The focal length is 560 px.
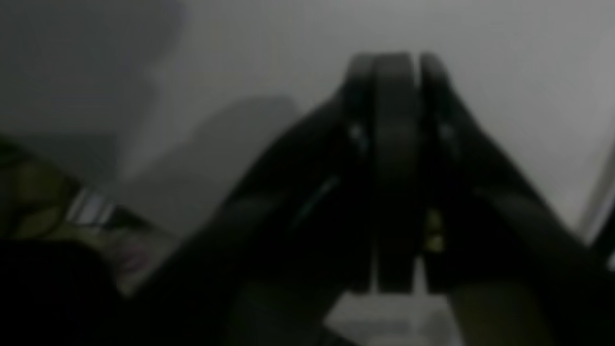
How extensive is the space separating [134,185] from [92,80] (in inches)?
1.46

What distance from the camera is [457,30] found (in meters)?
0.167

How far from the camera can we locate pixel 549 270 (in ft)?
0.199

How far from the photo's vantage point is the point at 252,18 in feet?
0.592

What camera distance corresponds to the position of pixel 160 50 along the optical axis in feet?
0.614

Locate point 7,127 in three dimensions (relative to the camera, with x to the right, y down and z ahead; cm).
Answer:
(-9.6, -1.6, 19.9)

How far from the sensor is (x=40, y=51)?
0.642 feet

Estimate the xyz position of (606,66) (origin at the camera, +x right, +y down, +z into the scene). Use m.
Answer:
(0.091, -0.032, 0.158)

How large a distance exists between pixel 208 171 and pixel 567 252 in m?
0.138

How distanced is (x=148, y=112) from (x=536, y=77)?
123mm

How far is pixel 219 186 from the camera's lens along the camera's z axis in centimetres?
18.5

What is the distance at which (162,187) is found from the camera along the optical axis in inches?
7.44

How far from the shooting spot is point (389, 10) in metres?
0.171

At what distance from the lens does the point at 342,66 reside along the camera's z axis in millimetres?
175

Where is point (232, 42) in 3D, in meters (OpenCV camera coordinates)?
(-0.023, -0.042, 0.182)

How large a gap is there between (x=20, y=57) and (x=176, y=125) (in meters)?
0.058

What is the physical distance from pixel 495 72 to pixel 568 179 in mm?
39

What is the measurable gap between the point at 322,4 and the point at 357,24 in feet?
0.043
